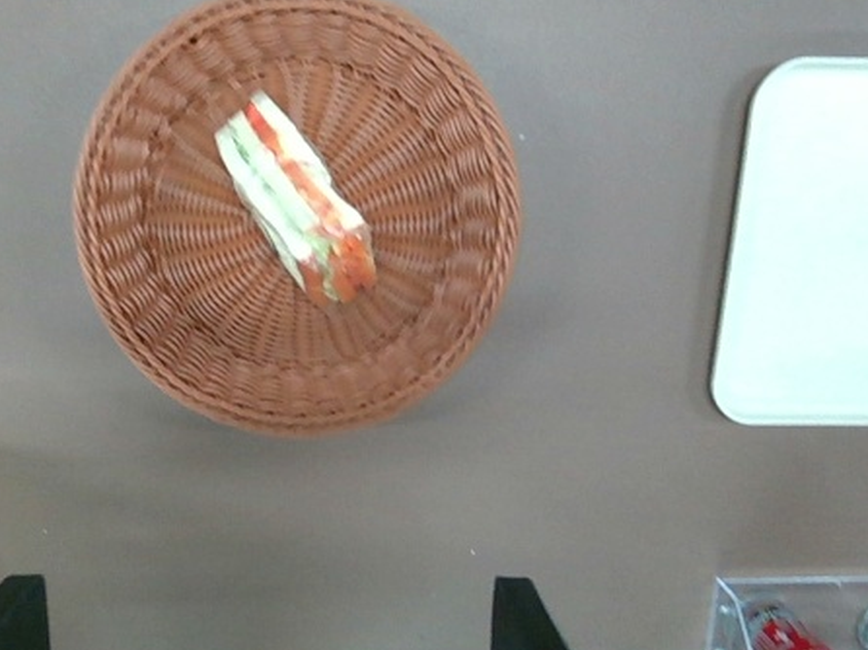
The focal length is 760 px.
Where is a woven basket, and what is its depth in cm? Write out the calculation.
Pixel: (195, 296)
Opposite edges: (78, 248), (515, 170)
Size in the image = √((515 − 78)² + (248 − 170)²) = 444 px
True size ≈ 29.0 cm
Depth = focal length × true size ÷ size in the image = 760 × 29.0 ÷ 444 = 49.6 cm
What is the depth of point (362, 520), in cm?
61.0
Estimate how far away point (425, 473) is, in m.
0.60
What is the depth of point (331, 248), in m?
0.44
